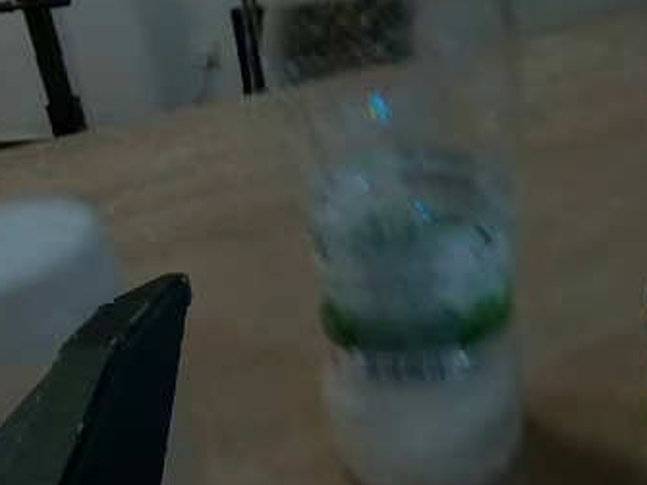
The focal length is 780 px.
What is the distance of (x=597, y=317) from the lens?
278 mm

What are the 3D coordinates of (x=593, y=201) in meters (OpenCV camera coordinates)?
(0.130, -0.019, 0.364)

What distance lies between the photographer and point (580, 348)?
28.4 cm

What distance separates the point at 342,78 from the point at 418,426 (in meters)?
0.104

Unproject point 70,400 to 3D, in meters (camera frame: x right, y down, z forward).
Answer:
(-0.025, 0.015, 0.078)

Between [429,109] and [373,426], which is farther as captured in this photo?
[373,426]

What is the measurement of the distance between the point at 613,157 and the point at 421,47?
0.258 meters

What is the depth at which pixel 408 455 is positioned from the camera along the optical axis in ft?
0.766

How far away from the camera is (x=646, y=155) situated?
403 mm

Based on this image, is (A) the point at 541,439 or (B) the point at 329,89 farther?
(A) the point at 541,439

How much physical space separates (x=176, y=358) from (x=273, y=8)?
0.404ft

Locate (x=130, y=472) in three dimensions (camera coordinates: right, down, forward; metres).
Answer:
(-0.020, 0.024, 0.082)

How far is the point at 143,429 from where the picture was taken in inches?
3.45

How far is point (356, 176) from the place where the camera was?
199 millimetres

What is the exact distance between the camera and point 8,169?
508 millimetres

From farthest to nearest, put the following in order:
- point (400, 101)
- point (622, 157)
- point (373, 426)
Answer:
point (622, 157) > point (373, 426) > point (400, 101)

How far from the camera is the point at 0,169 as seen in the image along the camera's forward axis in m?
0.511

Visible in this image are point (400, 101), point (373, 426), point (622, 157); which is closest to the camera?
point (400, 101)

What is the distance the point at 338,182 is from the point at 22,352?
3.75 inches

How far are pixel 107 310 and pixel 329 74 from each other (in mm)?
111

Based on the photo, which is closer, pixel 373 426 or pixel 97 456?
pixel 97 456

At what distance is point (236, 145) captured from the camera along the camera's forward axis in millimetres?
496

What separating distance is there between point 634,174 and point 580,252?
86 millimetres
